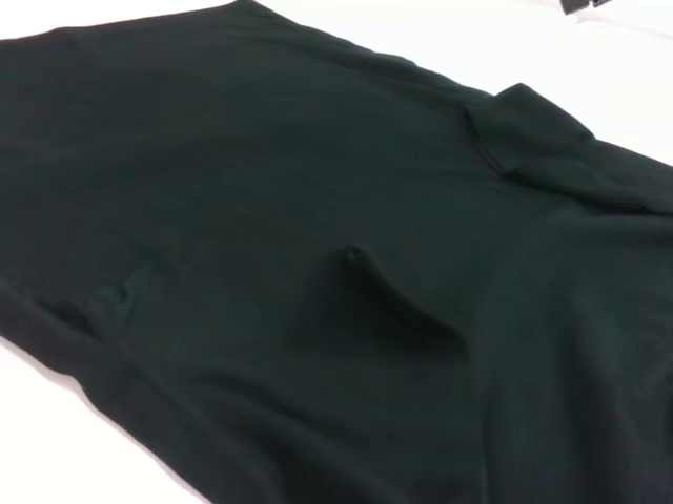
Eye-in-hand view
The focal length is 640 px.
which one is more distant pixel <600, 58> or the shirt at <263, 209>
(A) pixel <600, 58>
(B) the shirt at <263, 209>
(A)
